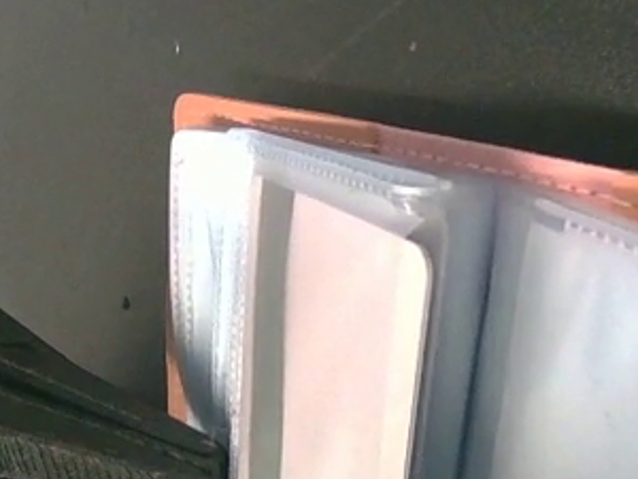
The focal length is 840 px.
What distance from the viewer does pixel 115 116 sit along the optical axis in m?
0.21

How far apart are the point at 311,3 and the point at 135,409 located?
7.5cm

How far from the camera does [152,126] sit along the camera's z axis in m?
0.20

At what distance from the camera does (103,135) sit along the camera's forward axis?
21.8 cm

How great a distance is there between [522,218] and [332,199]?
0.078 ft

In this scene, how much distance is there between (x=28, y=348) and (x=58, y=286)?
9.6 cm

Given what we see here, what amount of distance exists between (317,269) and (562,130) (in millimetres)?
35

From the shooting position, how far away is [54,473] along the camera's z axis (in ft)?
0.44

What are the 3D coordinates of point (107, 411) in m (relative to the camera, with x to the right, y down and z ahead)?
(-0.036, 0.030, 0.143)

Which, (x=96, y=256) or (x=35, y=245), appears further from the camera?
(x=35, y=245)

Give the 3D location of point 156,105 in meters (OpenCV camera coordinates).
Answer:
(-0.036, -0.030, 0.193)

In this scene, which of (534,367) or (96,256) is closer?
(534,367)

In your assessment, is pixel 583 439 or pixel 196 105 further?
pixel 196 105

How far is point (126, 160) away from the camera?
0.677 ft

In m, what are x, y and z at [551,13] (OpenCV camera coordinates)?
(0.028, -0.027, 0.102)

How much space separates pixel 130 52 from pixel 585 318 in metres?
0.15

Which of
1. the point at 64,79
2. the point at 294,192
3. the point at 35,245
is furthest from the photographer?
the point at 35,245

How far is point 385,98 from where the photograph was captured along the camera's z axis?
12.6 centimetres

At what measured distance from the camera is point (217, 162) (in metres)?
0.13

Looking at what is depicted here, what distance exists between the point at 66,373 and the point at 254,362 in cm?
4.3

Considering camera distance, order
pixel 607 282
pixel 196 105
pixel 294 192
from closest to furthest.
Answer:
pixel 607 282 → pixel 294 192 → pixel 196 105

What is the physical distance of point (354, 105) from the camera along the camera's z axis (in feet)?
0.44

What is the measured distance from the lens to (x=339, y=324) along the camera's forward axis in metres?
0.10
